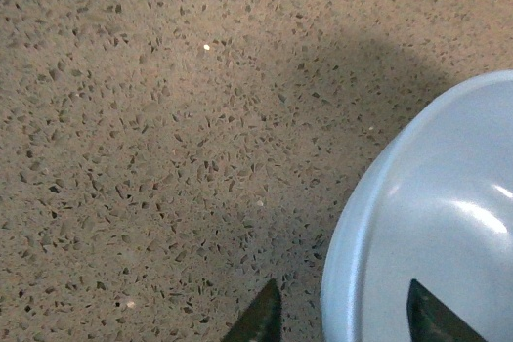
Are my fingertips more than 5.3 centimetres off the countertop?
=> Nope.
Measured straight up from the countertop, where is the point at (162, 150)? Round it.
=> Its height is 0 centimetres.
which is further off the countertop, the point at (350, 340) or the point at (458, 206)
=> The point at (350, 340) is higher.
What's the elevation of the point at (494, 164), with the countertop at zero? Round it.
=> Its height is 3 centimetres.
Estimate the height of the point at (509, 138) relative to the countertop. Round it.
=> It's 3 centimetres up.
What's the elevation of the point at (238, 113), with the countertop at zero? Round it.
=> Its height is 0 centimetres.
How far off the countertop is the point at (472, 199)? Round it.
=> It's 2 centimetres up.
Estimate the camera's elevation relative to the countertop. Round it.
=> The camera is at 12 centimetres.
